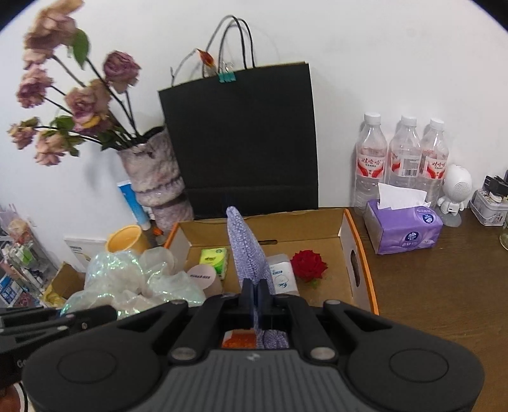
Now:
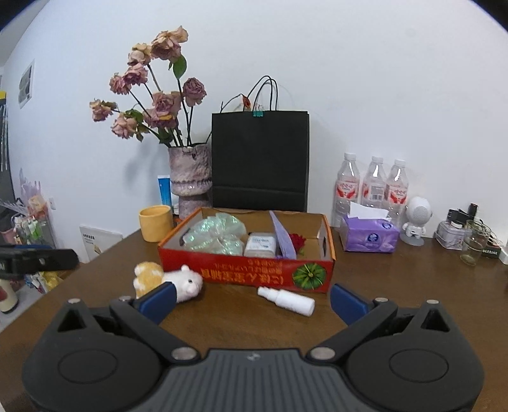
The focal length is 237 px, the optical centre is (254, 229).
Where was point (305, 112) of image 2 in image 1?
[303, 64]
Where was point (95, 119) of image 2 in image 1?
[19, 147]
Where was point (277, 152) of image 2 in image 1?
[267, 133]
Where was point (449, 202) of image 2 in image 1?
[487, 168]
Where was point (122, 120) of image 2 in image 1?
[42, 145]
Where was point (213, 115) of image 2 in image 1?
[161, 93]
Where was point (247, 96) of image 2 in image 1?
[205, 50]
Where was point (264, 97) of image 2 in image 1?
[233, 48]
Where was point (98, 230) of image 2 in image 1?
[82, 240]
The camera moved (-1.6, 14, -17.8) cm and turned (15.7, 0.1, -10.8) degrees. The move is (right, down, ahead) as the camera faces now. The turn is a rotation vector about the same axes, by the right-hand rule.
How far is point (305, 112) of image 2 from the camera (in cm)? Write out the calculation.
Match in image 1: (303, 64)
Lens distortion: too large to triangulate
Depth ≈ 48.7 cm
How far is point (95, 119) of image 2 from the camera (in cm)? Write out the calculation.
Match in image 1: (19, 147)
Lens distortion: too large to triangulate
Depth ≈ 53.0 cm
